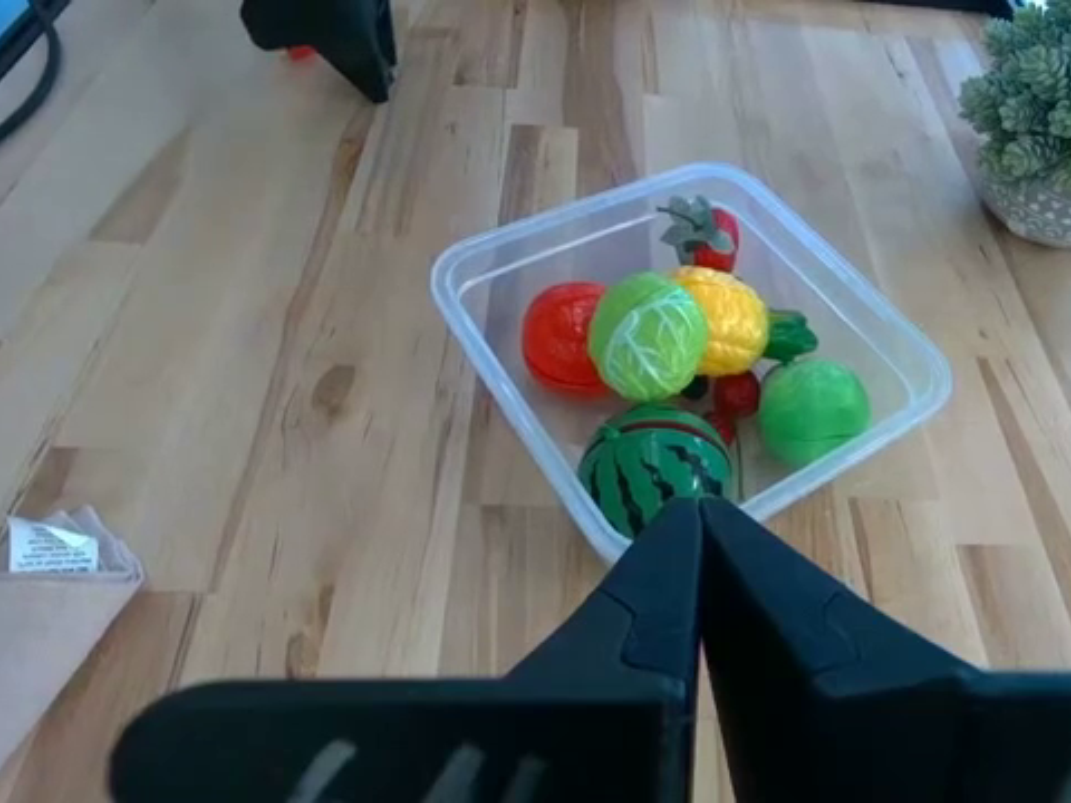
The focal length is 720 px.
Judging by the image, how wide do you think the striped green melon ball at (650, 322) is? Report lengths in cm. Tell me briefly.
roughly 4.7 centimetres
